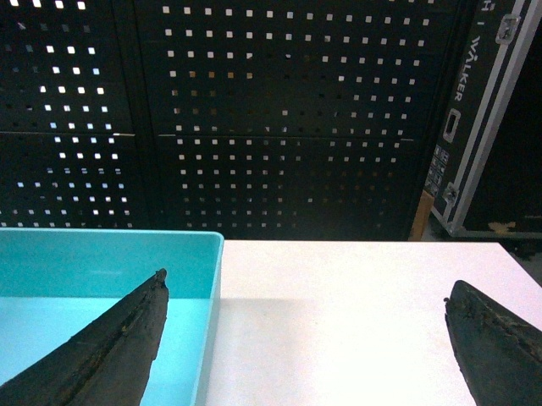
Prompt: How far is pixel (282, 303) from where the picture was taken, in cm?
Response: 45.8 centimetres

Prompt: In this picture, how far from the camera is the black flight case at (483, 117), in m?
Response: 1.352 metres

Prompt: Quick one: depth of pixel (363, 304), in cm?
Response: 46.5 centimetres

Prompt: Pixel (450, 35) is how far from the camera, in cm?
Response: 65.8 centimetres

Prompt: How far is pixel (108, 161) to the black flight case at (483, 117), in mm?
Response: 1368 millimetres

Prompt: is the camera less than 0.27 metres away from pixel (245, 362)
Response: nope

